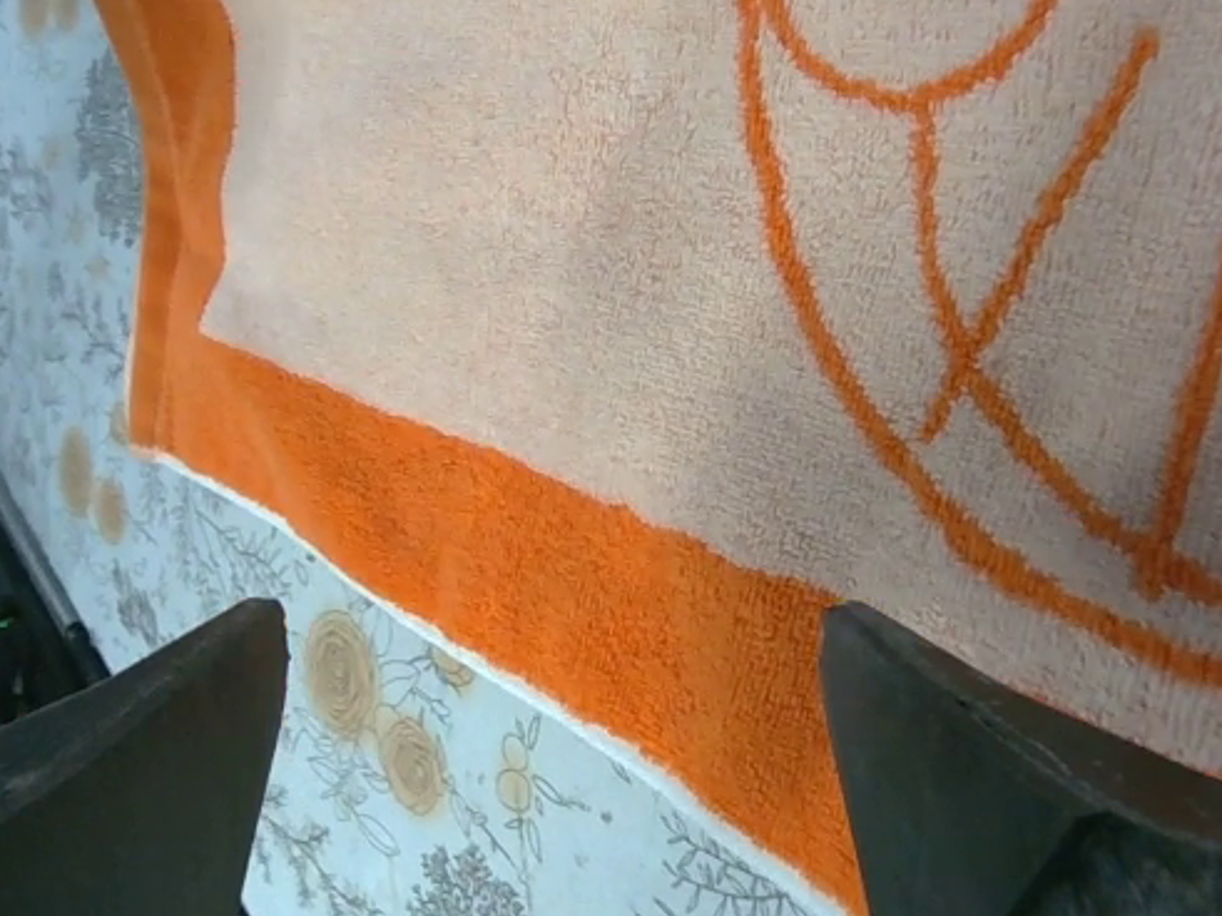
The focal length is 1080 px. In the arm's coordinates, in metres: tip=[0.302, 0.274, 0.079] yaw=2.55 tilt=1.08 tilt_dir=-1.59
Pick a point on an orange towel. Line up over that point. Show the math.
Orange towel: pixel (792, 242)
Where the gripper would land: (786, 579)
Gap right in the image ≈ 0.001 m
Gap up in the image ≈ 0.059 m
Image right, in the arm's axes = (cos(yaw), sin(yaw)) = (cos(2.55), sin(2.55)) = (-0.830, 0.558)
Image up, in the arm's axes = (-sin(yaw), cos(yaw)) = (-0.558, -0.830)
Move = gap right × image right + gap up × image up = 0.001 × (-0.830, 0.558) + 0.059 × (-0.558, -0.830) = (-0.034, -0.048) m
Target = tip + move = (0.302, 0.274) + (-0.034, -0.048) = (0.268, 0.226) m
Distance to move = √((-0.034)² + (-0.048)²) = 0.059 m
Already lined up (within 0.02 m)? 0.059 ≥ 0.02, so no
